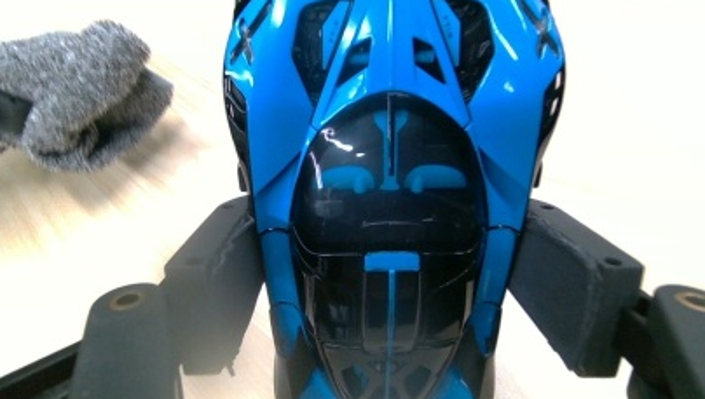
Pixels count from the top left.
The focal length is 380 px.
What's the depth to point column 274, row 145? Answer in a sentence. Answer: Point column 274, row 145 lies at roughly 0.070 m from the camera.
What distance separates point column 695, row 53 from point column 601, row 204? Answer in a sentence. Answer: Point column 695, row 53 and point column 601, row 204 are 0.107 m apart.
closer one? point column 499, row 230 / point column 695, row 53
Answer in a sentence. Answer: Comparing point column 499, row 230 with point column 695, row 53, the nearer to the camera is point column 499, row 230.
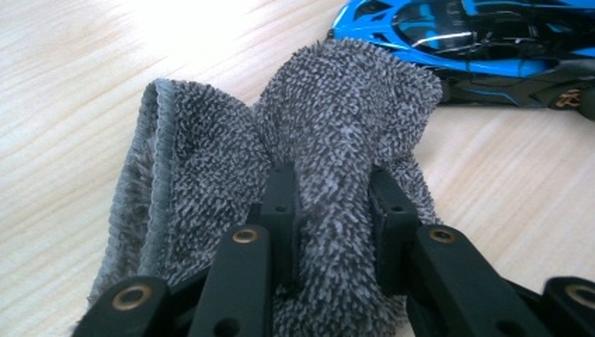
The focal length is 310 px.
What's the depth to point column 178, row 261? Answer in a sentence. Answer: Point column 178, row 261 lies at roughly 0.090 m from the camera.
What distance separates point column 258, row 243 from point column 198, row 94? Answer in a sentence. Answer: Point column 258, row 243 and point column 198, row 94 are 0.060 m apart.
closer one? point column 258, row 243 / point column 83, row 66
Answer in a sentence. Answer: Comparing point column 258, row 243 with point column 83, row 66, the nearer to the camera is point column 258, row 243.
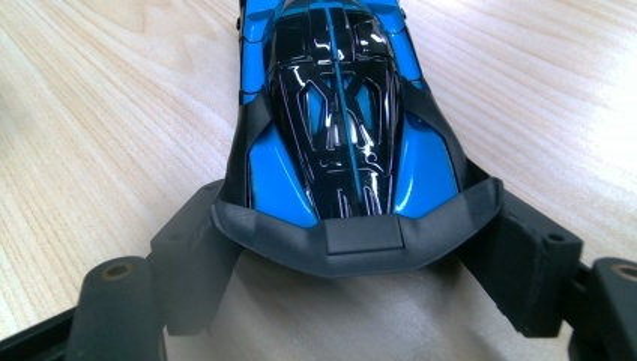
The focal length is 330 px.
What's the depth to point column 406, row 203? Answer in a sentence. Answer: Point column 406, row 203 lies at roughly 0.071 m from the camera.
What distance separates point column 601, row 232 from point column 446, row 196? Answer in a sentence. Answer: Point column 601, row 232 and point column 446, row 196 are 0.074 m apart.
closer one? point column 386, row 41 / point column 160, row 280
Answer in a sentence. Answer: Comparing point column 386, row 41 with point column 160, row 280, the nearer to the camera is point column 160, row 280.
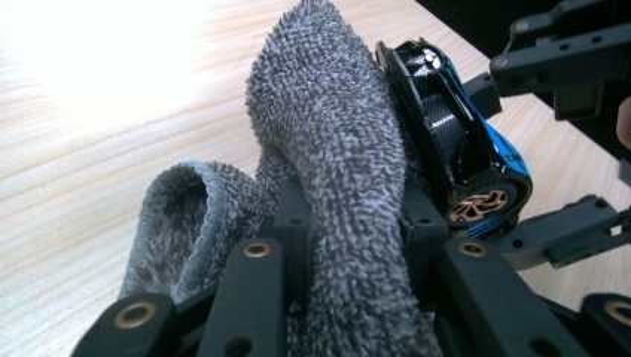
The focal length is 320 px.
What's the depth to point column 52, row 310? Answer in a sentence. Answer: Point column 52, row 310 lies at roughly 0.133 m from the camera.
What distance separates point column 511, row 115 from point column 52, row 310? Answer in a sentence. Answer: Point column 511, row 115 and point column 52, row 310 are 0.409 m apart.
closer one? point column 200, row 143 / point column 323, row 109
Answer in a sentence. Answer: Comparing point column 200, row 143 with point column 323, row 109, the nearer to the camera is point column 323, row 109.
